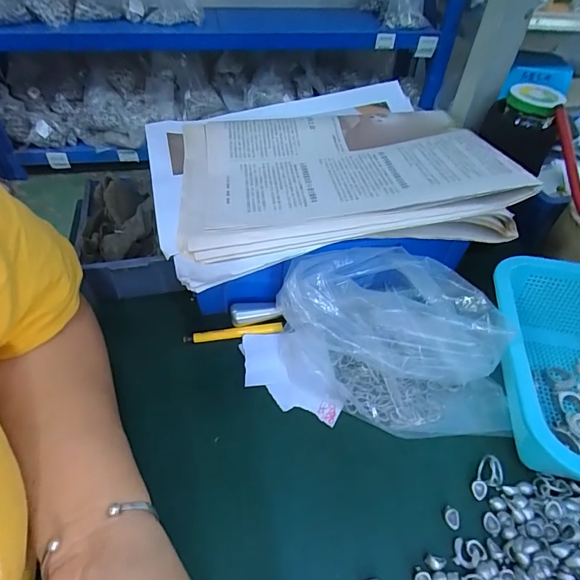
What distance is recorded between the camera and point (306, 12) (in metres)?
1.975

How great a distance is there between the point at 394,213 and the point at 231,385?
7.59 inches

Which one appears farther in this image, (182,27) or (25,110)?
(25,110)

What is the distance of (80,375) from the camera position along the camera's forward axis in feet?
0.847

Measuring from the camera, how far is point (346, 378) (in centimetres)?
33.4

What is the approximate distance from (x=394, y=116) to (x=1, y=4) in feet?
7.268

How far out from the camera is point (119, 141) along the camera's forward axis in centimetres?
191.9

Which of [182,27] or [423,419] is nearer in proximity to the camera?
[423,419]

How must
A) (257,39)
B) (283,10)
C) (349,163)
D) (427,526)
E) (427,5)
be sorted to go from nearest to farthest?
(427,526), (349,163), (427,5), (257,39), (283,10)

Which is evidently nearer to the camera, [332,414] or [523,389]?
[523,389]

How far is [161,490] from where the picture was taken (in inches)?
10.84

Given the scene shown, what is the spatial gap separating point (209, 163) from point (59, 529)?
306mm

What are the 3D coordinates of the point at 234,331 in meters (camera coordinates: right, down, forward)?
(-0.051, 0.038, 0.363)

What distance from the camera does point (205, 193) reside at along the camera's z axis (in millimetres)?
349

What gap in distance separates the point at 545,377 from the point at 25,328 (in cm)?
40.0

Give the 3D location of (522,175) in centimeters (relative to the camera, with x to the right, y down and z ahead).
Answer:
(18.2, -9.0, 30.9)

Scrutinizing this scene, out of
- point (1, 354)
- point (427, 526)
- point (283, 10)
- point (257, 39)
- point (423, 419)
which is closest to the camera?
point (1, 354)

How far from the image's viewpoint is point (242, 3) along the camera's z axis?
201.4 cm

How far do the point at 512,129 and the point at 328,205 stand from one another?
0.645 feet

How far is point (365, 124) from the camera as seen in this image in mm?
412

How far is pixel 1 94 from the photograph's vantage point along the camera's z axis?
6.105 feet

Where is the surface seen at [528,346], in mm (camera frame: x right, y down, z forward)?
(224, 53, 369)

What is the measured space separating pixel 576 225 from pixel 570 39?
1924 mm
